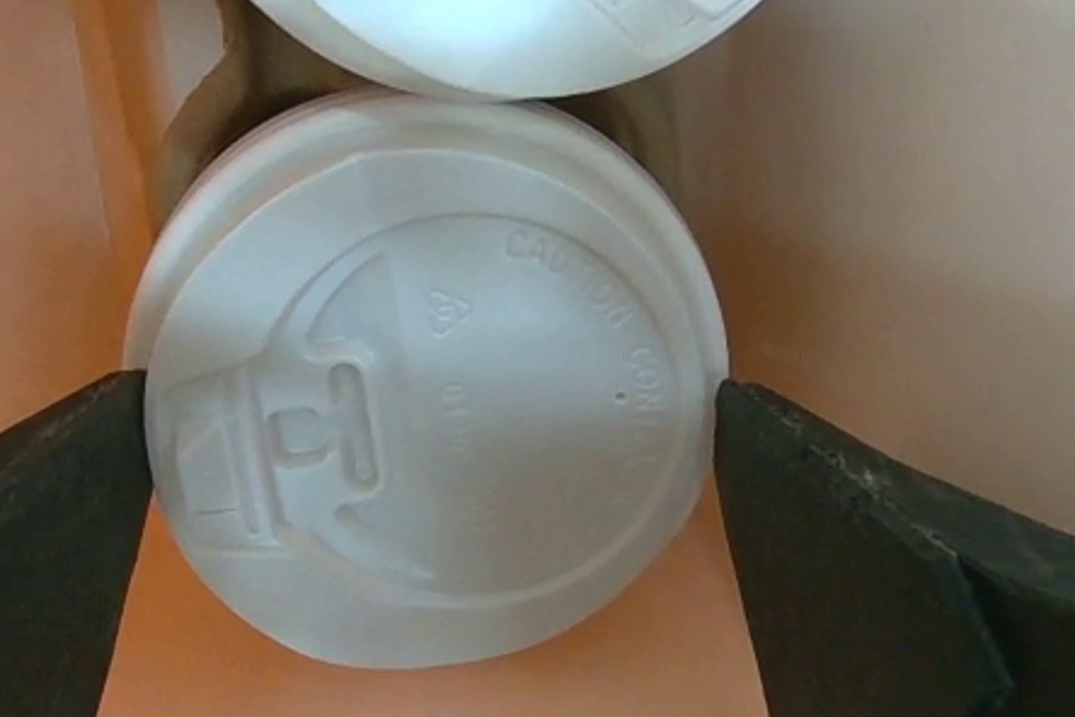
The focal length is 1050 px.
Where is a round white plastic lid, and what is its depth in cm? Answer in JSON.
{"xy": [432, 347], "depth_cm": 14.5}
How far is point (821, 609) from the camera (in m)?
0.108
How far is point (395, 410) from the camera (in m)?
0.148
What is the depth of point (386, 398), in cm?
14.7
